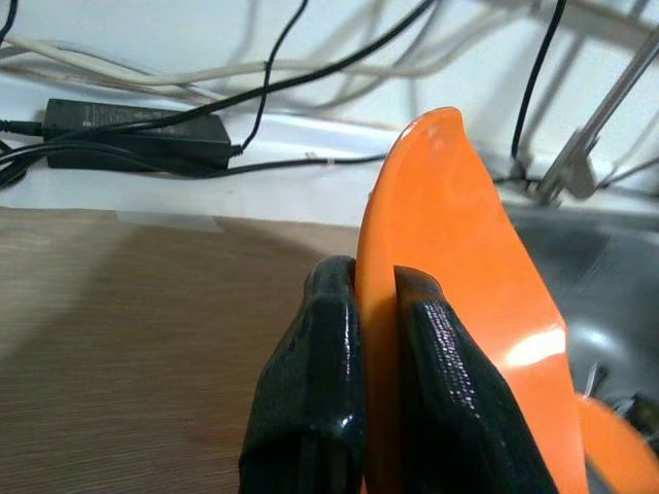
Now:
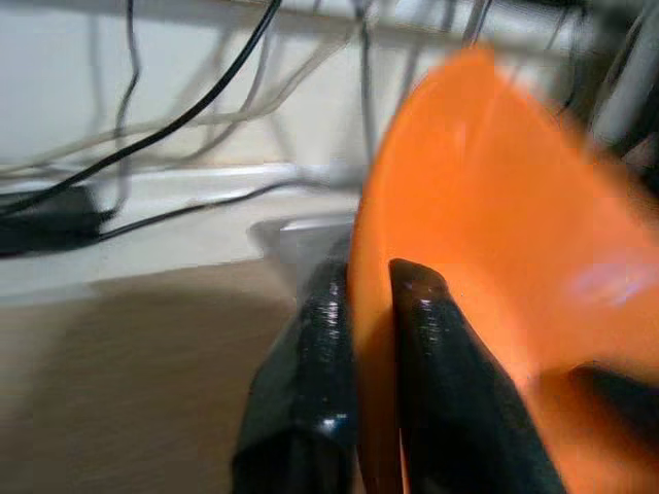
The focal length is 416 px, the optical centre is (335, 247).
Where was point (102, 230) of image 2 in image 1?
[230, 164]
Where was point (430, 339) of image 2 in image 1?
on the gripper
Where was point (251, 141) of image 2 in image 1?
[385, 103]
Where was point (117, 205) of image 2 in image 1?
[246, 142]
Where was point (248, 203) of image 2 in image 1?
[368, 168]
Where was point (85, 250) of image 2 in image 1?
[209, 181]
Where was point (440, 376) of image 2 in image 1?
on the gripper
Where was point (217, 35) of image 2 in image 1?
out of view
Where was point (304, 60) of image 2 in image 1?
[466, 25]
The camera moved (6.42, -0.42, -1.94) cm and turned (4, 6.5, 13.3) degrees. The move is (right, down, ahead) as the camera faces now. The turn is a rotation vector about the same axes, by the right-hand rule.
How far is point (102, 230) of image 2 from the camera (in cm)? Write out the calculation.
Match in image 1: (230, 164)
Lens distortion: small
Corrected for the turn = (230, 164) rotated by (-4, -6.5, -13.3) degrees = (166, 224)
Disparity in x = 166 - 102 = 64 px
Pixels from centre = 166 - 335 = -169 px
Depth = (focal length * move right - pixels from centre * move ahead) / disparity = (416 * 6.42 - (-169) * (-1.94)) / 64 = (2670.72 - 327.86) / 64 = 2342.86 / 64 = 36.6 cm
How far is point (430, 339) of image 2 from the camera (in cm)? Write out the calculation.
Match in image 1: it moves with the camera, so can't triangulate
Depth by eye ~ 6.5 cm
